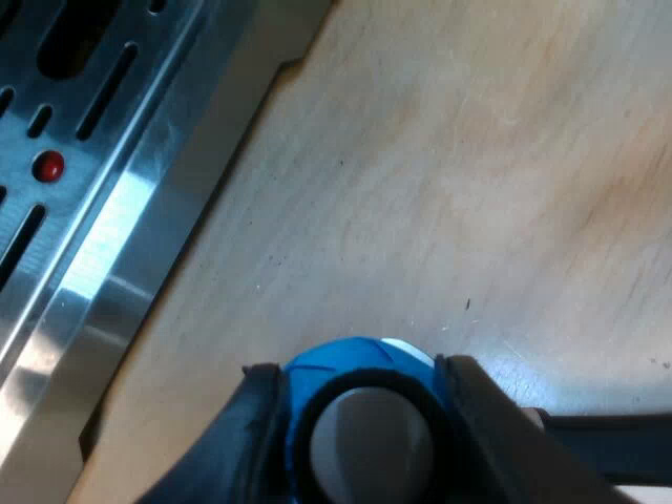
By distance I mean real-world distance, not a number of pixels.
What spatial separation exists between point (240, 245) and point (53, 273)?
7.5cm

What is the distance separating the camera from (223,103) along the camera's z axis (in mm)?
220

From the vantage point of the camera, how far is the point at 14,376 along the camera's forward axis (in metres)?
0.19

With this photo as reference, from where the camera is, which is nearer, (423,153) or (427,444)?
(427,444)

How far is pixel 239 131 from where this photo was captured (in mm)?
234

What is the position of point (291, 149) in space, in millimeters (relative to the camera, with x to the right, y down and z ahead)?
(-22, -49, 261)

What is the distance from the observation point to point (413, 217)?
0.25 metres

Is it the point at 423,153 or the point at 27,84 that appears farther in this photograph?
the point at 423,153

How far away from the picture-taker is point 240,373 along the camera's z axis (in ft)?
0.80

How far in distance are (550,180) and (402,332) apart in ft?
0.27

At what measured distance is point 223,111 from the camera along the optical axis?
222mm

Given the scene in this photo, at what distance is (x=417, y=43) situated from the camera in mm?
266

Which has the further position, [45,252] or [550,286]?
[550,286]

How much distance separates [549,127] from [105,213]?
16.9 centimetres

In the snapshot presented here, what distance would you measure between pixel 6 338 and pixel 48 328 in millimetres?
12

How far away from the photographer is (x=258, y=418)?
0.309 feet

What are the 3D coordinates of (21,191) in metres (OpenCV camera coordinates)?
(-0.103, -0.024, 0.205)

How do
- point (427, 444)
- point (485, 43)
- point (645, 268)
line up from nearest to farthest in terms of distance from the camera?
1. point (427, 444)
2. point (645, 268)
3. point (485, 43)

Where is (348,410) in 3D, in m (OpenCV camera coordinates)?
(0.000, 0.021, 0.095)

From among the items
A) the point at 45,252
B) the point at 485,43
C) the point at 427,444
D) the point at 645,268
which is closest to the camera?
the point at 427,444

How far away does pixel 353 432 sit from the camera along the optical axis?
94mm

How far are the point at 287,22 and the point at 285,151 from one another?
50 mm

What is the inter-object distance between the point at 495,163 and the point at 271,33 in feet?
0.32
